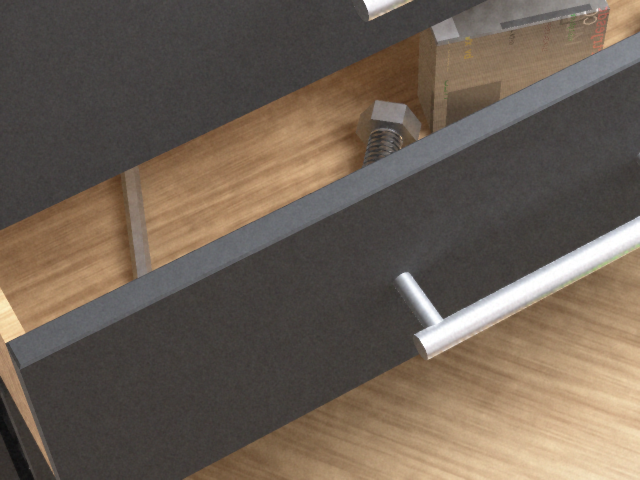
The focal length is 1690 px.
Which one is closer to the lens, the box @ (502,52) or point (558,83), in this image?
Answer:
point (558,83)
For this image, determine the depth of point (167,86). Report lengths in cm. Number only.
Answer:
56.6
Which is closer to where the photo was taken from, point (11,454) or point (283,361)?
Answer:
point (283,361)
